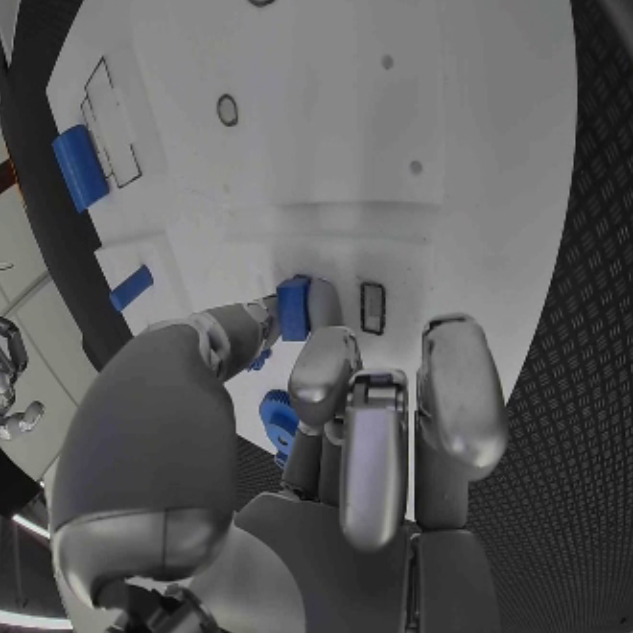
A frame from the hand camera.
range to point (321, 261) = 12.7 centimetres.
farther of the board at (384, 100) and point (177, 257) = Point (177, 257).
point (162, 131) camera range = 13.1 centimetres.
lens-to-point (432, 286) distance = 11.1 centimetres.
